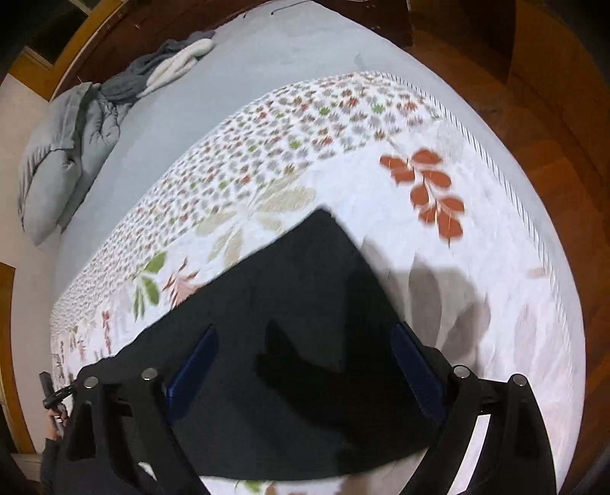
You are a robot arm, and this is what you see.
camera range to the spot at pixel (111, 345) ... 33.4 centimetres
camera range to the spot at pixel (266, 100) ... 28.3 centimetres
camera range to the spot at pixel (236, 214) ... 24.0 centimetres
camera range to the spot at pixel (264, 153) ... 24.9 centimetres
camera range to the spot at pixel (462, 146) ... 16.4 centimetres
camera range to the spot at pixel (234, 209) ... 24.4 centimetres
